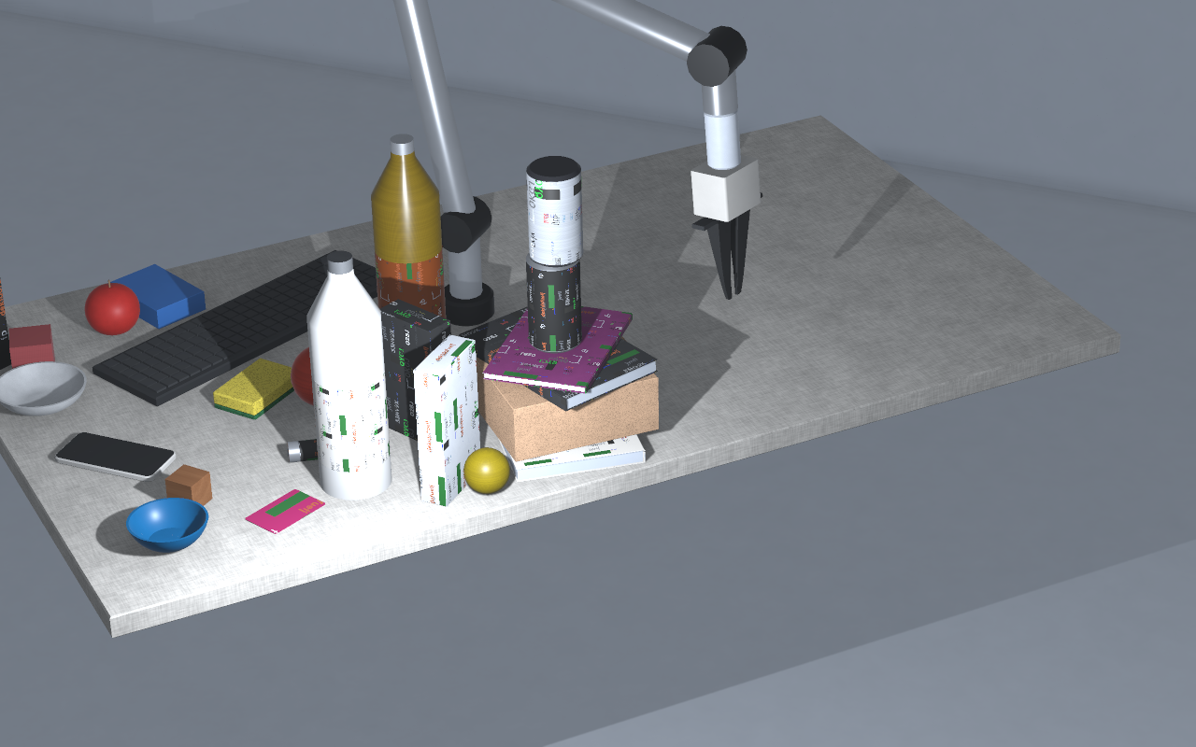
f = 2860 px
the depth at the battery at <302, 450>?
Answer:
approximately 354 centimetres
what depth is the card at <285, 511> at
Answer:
approximately 345 centimetres
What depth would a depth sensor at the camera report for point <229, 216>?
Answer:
approximately 624 centimetres
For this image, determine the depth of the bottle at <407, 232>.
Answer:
approximately 365 centimetres
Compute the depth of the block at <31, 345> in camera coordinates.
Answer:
approximately 371 centimetres
